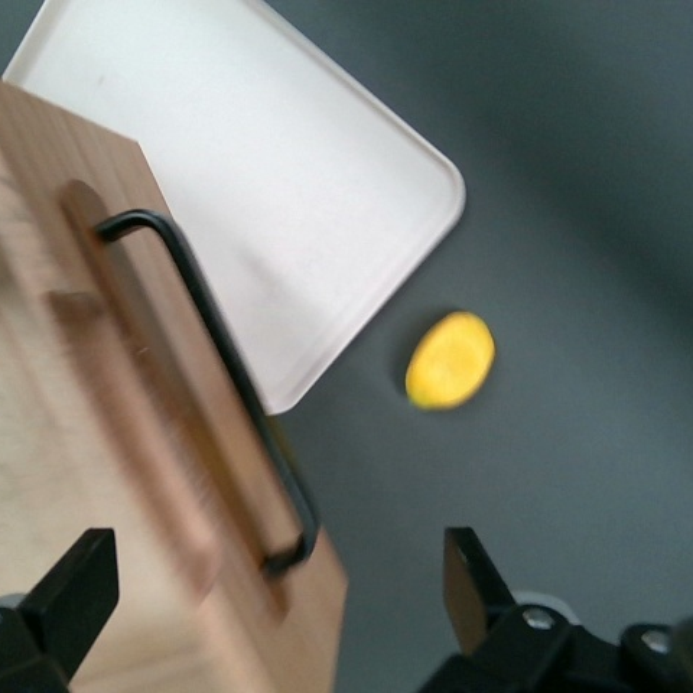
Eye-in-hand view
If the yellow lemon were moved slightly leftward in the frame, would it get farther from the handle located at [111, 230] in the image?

No.

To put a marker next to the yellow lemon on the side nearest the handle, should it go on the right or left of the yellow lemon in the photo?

Left.

